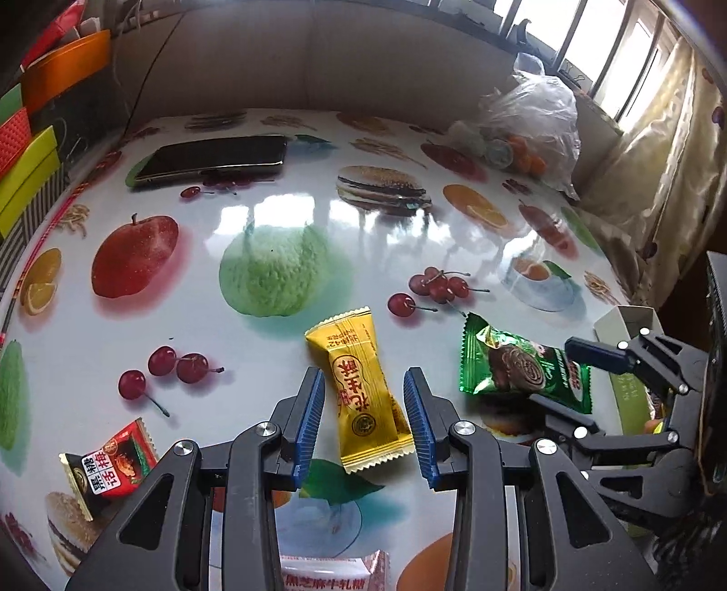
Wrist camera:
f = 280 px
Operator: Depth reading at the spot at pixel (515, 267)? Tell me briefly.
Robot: Close to 9 in.
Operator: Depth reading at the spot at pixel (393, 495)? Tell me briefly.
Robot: Close to 5 in.
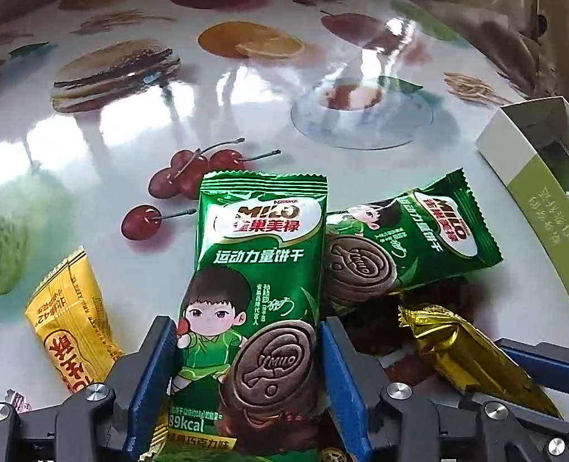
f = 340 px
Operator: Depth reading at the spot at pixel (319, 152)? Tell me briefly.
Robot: Close to 7 in.
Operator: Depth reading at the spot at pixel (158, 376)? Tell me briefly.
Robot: Close to 3 in.
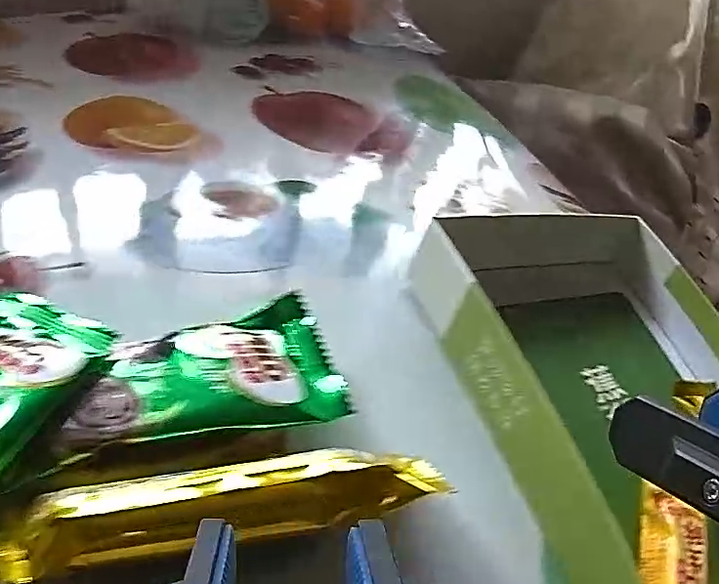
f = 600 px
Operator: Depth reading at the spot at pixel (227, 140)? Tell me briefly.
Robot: Close to 13 in.
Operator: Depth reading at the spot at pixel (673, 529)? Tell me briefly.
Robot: Close to 7 in.
